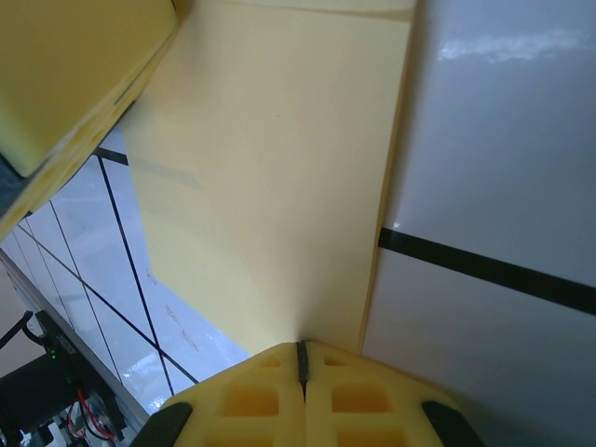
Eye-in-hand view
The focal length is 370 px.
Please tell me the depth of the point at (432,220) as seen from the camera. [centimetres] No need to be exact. Estimated at 6 cm.
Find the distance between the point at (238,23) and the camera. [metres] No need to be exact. 0.07 m, roughly.
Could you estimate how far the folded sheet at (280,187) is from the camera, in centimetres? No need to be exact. The folded sheet at (280,187) sits about 8 cm away.
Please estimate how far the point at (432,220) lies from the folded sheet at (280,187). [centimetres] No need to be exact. approx 3 cm
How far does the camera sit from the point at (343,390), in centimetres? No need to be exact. Estimated at 7 cm.
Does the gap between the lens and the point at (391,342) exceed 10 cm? no
